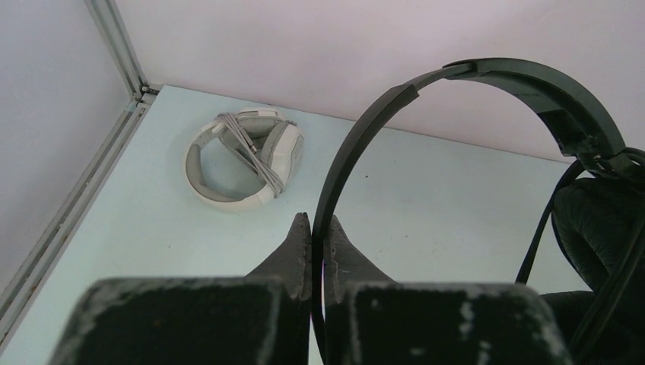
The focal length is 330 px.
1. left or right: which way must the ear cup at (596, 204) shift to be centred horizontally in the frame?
left
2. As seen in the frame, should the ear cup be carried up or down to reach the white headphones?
up
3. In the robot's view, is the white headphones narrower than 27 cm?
yes
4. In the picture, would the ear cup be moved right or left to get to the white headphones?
left
